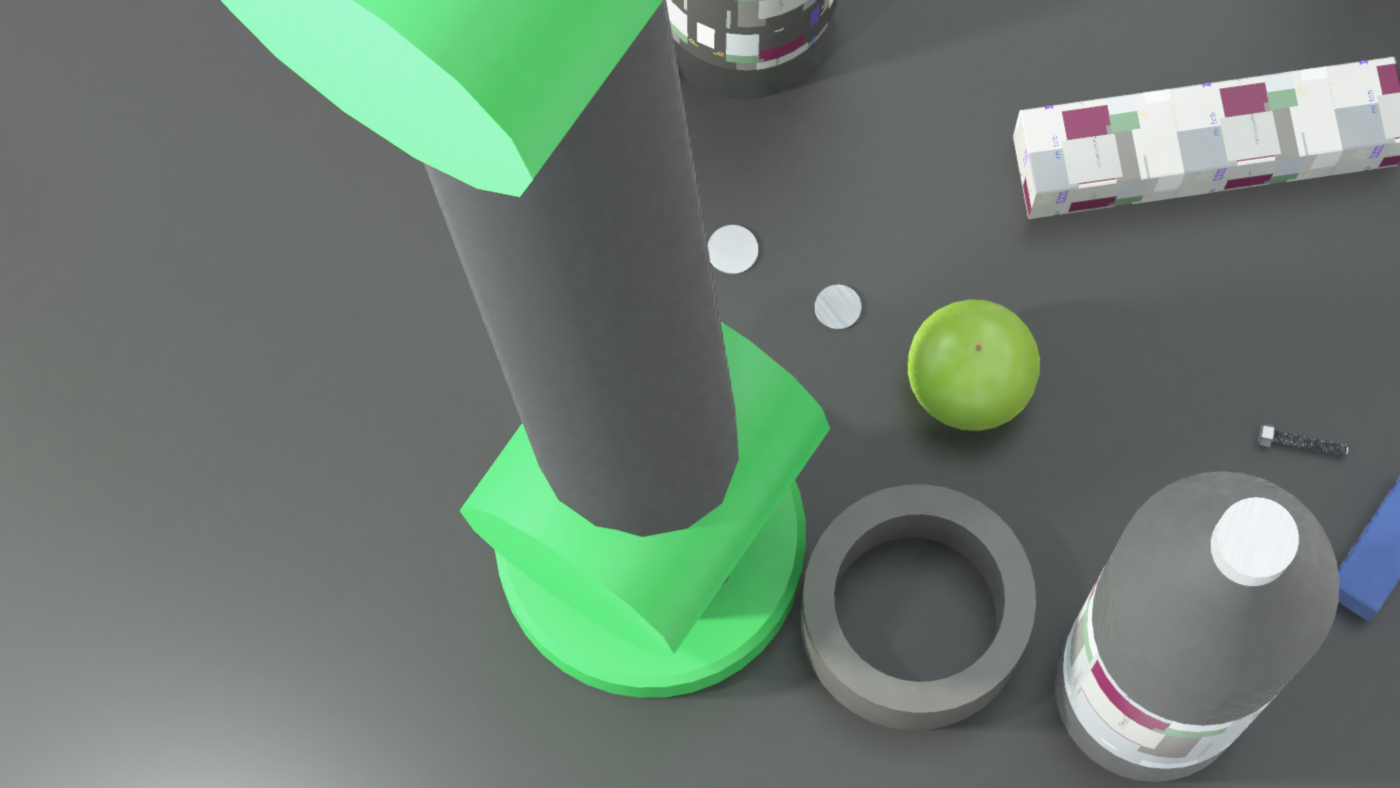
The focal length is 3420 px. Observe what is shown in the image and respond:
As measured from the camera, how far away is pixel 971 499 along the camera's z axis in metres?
1.529

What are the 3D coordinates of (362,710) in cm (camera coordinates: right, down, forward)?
(-15.3, 14.4, 155.4)

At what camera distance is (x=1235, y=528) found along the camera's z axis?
1.256 metres

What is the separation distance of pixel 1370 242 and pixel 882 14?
256mm

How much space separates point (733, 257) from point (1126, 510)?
0.218 m

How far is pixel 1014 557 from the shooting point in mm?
1523

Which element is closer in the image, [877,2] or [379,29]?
[379,29]

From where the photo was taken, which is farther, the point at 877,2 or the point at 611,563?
the point at 877,2

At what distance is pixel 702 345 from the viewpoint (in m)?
1.209

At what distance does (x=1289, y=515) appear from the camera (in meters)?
1.258

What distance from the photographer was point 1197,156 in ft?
5.188

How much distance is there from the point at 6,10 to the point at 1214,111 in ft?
1.893

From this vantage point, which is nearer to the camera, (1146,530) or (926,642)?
(1146,530)

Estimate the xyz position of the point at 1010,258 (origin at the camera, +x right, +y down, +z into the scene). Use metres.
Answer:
(0.146, -0.064, 1.609)

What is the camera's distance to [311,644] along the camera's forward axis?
1.562 meters

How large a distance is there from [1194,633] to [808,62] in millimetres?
423

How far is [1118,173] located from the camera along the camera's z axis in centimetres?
157.9
